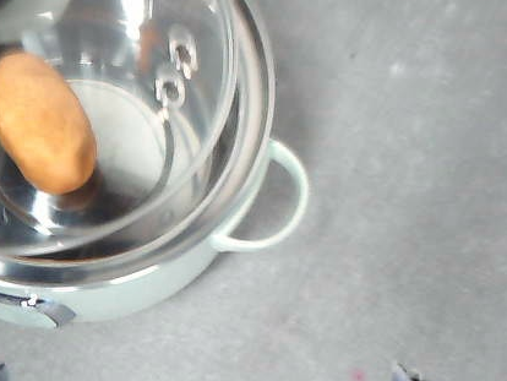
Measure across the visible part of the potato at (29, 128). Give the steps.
Actual size ≈ 5.2 cm
Opposite edges: (4, 146), (76, 98)
Apparent size = √((76 − 4)² + (146 − 98)²) = 87 px
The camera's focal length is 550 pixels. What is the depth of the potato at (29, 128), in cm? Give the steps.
Distance = focal length × actual size / apparent size = 550 × 5.2 / 87 = 32.9 cm
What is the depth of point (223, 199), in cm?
30.9
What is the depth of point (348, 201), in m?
0.461
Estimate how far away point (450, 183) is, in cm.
47.5
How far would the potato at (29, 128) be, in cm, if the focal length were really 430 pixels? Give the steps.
Distance = focal length × actual size / apparent size = 430 × 5.2 / 87 = 25.7 cm
